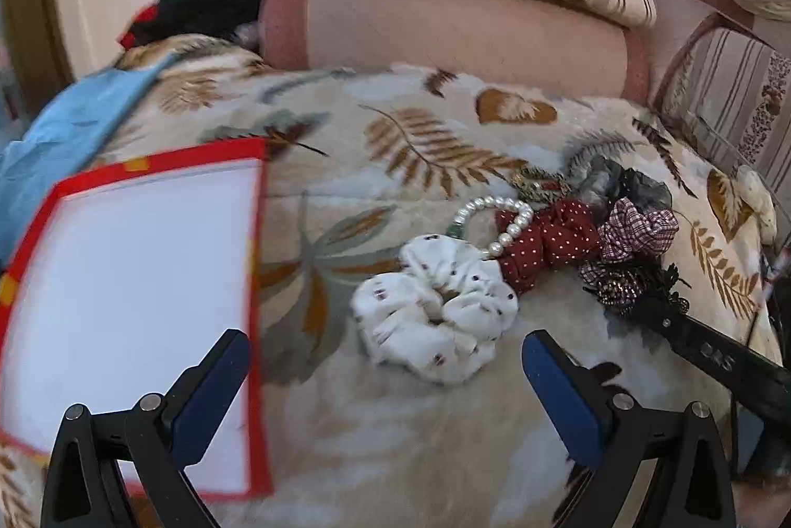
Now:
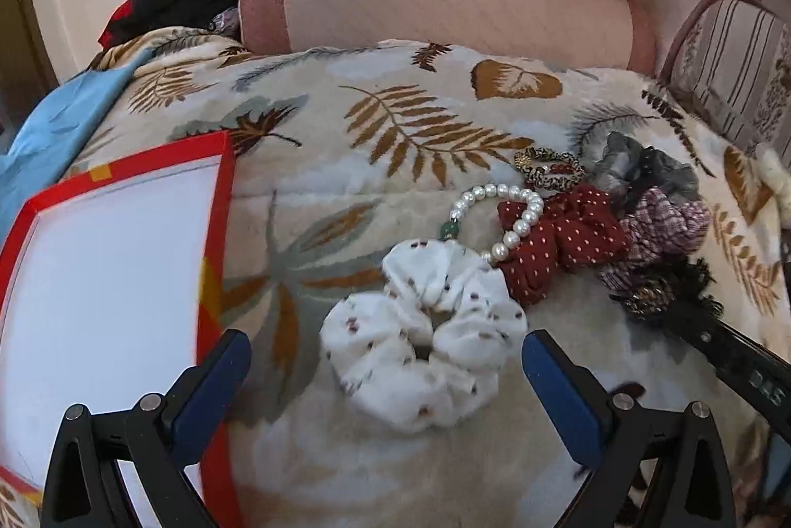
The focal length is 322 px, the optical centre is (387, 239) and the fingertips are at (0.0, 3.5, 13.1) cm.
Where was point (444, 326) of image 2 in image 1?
[451, 301]
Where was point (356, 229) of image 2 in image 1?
[376, 227]
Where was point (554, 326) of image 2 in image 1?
[541, 311]
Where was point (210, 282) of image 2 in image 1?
[251, 263]
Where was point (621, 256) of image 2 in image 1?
[596, 252]
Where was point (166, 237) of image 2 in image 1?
[204, 226]
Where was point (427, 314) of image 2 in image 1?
[437, 292]
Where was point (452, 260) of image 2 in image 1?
[458, 251]
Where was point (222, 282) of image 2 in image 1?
[259, 266]
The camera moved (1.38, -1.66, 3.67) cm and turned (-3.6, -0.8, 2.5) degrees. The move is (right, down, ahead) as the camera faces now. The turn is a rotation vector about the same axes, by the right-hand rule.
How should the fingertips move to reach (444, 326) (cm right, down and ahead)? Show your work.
Same point in image 1: (451, 301)
Lens distortion: small
Without the rotation = (451, 301) rotated by (3.6, 0.8, -2.5) degrees = (457, 277)
Disparity in y = 277 - 326 = -49 px
Pixels from centre = 277 - 239 = 38 px
Depth = (focal length * move down - pixels from centre * move ahead) / disparity = (322 * (-1.66) - 38 * 3.67) / (-49) = (-534.52 - 139.46) / (-49) = -673.98 / (-49) = 13.8 cm
Right of the camera ~ 2.5 cm
Down from the camera ~ 3.9 cm
From the fingertips = (right, down, depth) - fingertips = (2.5, 3.9, 13.8) - (0.0, 3.5, 13.1) = (2.5, 0.4, 0.7) cm
If I closed now, would that point be between the fingertips? maybe
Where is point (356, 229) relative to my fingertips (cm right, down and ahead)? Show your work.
Same point in image 1: (376, 227)
Lens distortion: small
Without the rotation = (376, 227) rotated by (3.6, 0.8, -2.5) degrees = (380, 207)
Disparity in x = 380 - 356 = 24 px
Pixels from centre = 380 - 387 = -7 px
Depth = (focal length * move right - pixels from centre * move ahead) / disparity = (322 * 1.38 - (-7) * 3.67) / 24 = (444.36 - (-25.69)) / 24 = 470.05 / 24 = 19.6 cm
Right of the camera = (x - centre x) * depth / focal length = (356 - 387) * 19.6 / 322 = -1.9 cm
Down from the camera = (y - centre y) * depth / focal length = (229 - 239) * 19.6 / 322 = -0.6 cm
From the fingertips = (right, down, depth) - fingertips = (-1.9, -0.6, 19.6) - (0.0, 3.5, 13.1) = (-1.9, -4.1, 6.5) cm
If I closed now, would that point be between the fingertips? no
